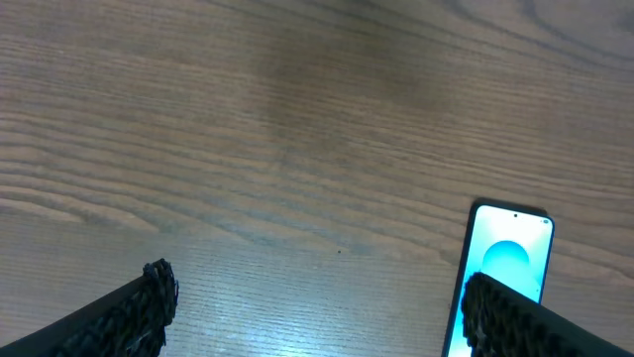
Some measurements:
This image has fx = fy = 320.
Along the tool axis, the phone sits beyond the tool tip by 16cm.
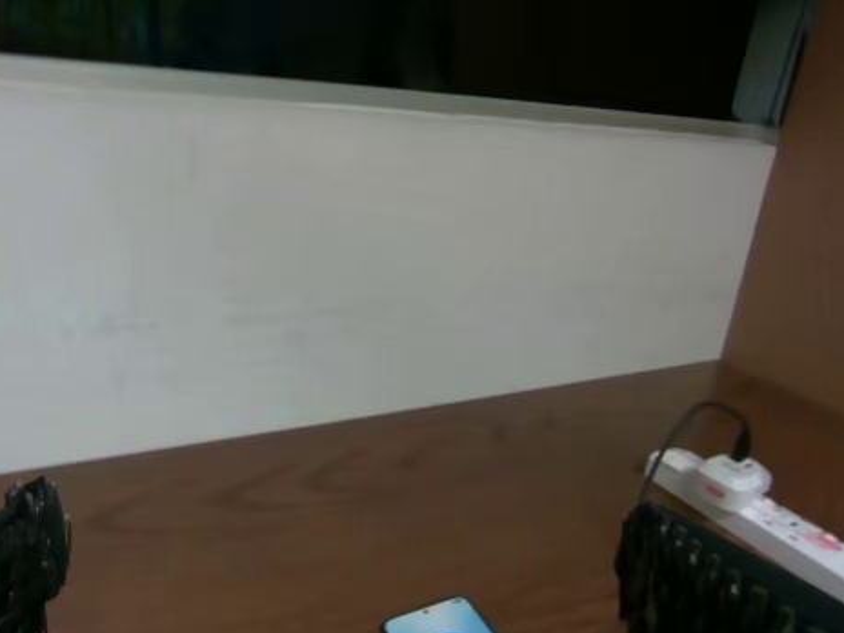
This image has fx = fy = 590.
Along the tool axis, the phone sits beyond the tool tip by 23cm.
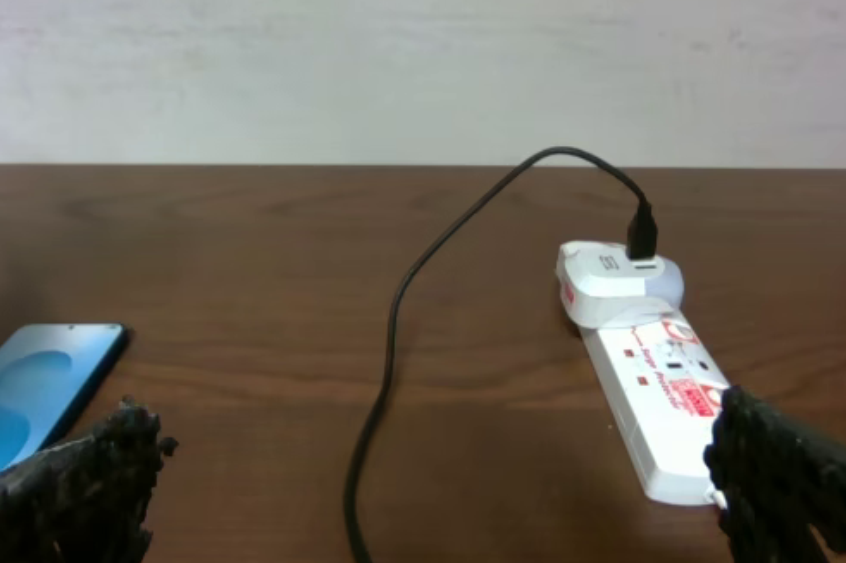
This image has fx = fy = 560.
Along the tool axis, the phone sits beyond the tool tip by 17cm.
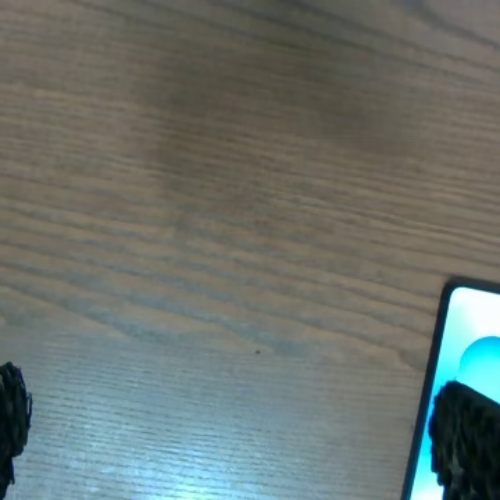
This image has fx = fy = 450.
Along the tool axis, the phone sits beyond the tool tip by 15cm.
